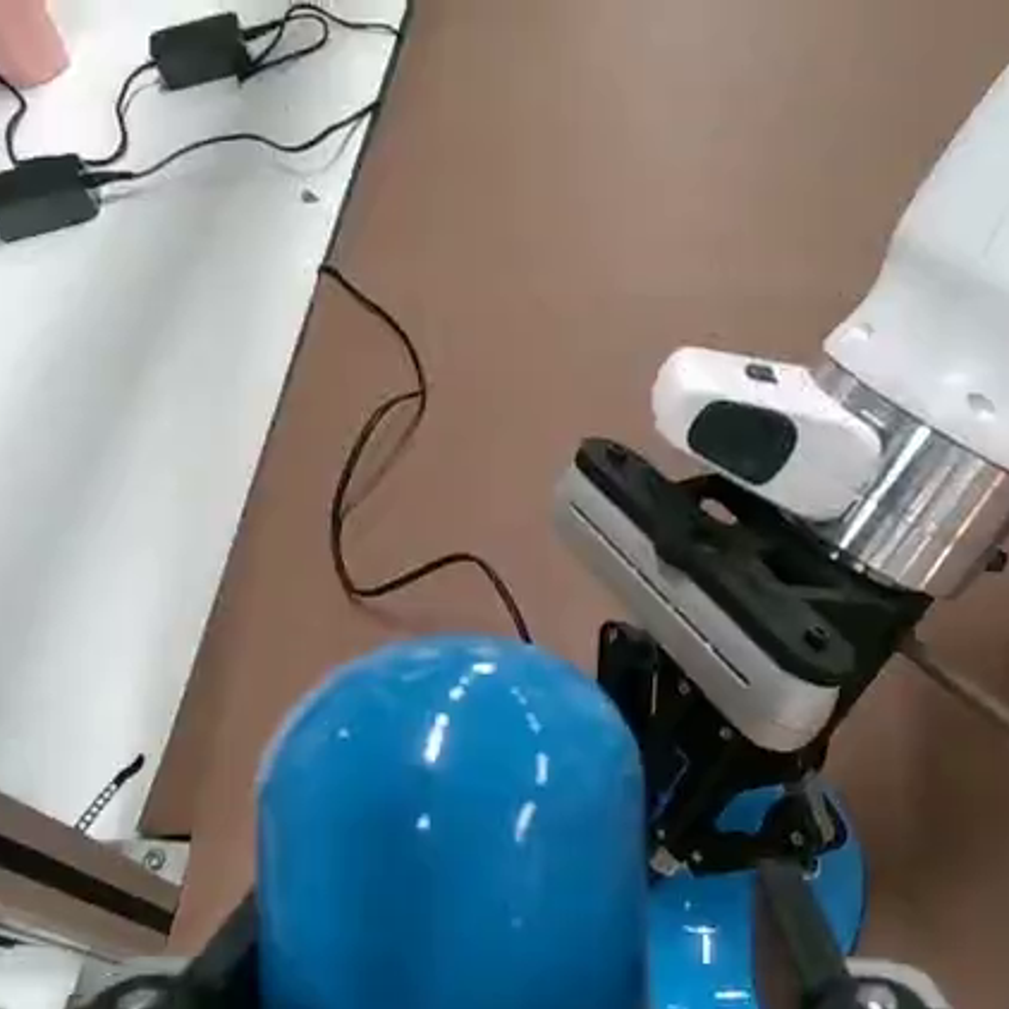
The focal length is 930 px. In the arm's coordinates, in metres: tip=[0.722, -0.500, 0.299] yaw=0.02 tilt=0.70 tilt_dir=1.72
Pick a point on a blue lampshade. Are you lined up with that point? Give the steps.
Blue lampshade: at (453, 861)
Going straight down, the gripper lands at: (543, 887)
Offset right in the picture ~ -0.002 m
Offset up in the picture ~ -0.010 m (measured in the arm's xy plane; from this camera angle, the point appears above the landing spot)
Picture right, in the arm's axes = (cos(yaw), sin(yaw)) = (cos(0.02), sin(0.02)) = (1.000, 0.020)
Picture up, in the arm's axes = (-sin(yaw), cos(yaw)) = (-0.020, 1.000)
Move = offset right * picture right + offset up * picture up = -0.002 * (1.000, 0.020) + (-0.010) * (-0.020, 1.000) = (-0.002, -0.010) m
Goal = tip + move = (0.722, -0.500) + (-0.002, -0.010) = (0.720, -0.510) m
Length of the move = sqrt((-0.002)**2 + (-0.010)**2) = 0.010 m
Lined up (within 0.02 m)? 0.010 < 0.02, so yes
